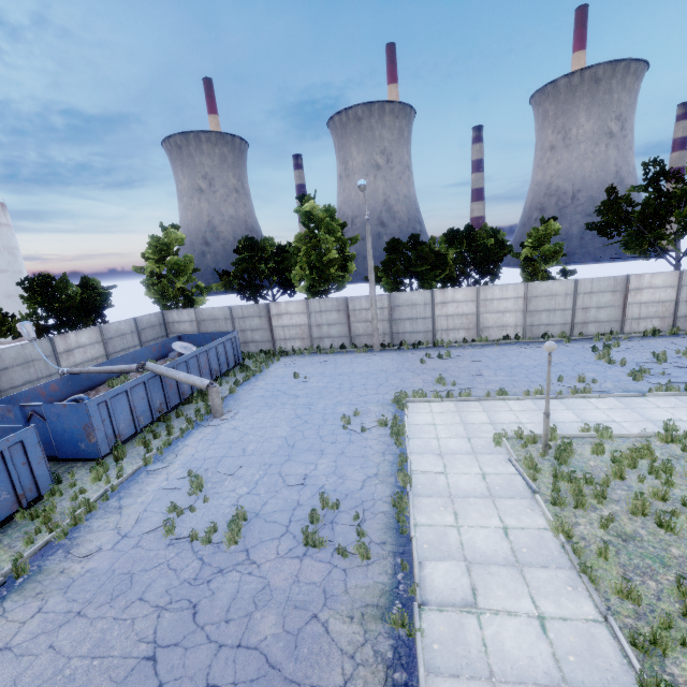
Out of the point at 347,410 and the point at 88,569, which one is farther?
the point at 347,410

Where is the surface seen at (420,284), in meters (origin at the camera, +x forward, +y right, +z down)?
(26.86, 6.00, -4.57)

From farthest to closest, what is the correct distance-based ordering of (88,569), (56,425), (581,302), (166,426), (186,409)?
(581,302) → (186,409) → (166,426) → (56,425) → (88,569)

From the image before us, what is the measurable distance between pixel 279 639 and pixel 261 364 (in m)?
17.9

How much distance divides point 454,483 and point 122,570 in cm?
818

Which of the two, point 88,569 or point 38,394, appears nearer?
point 88,569

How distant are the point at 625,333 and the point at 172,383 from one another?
87.8 ft

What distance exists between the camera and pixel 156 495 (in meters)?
9.99

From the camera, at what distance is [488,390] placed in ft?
50.1

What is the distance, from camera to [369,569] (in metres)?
7.02

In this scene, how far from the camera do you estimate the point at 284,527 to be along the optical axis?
27.5 feet

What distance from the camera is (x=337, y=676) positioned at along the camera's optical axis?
526cm

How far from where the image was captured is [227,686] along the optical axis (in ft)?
17.3

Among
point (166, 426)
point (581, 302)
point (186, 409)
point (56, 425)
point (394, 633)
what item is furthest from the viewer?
point (581, 302)

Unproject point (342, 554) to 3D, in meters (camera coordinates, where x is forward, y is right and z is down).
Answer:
(7.35, -0.01, 4.51)

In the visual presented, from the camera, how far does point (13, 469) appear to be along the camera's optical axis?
951 cm

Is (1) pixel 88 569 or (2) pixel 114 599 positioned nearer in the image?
(2) pixel 114 599

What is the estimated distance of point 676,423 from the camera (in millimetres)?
11242

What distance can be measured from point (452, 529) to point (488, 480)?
219 centimetres

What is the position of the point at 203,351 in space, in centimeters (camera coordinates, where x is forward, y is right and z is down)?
(1877, -765, 44)

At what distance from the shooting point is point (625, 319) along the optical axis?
21703 millimetres

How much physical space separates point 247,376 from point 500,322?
16.6 m

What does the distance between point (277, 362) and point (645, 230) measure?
28.9 metres
